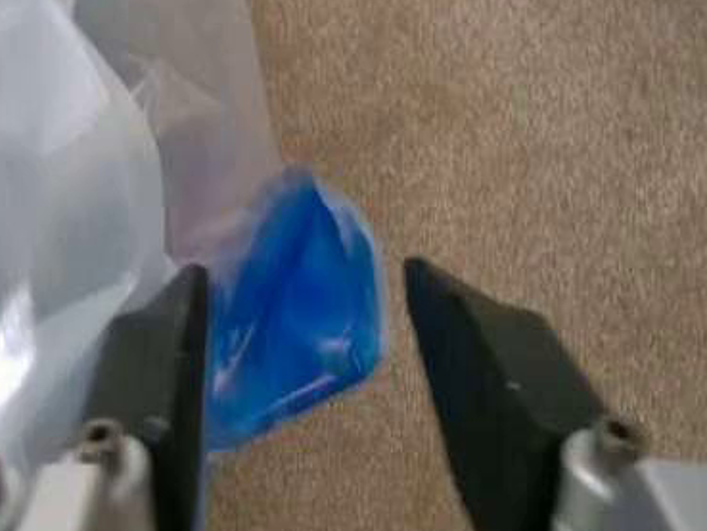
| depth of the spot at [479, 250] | 15.5 inches |
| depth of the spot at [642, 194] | 15.4 inches |
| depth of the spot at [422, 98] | 16.9 inches |
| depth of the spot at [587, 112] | 16.1 inches |
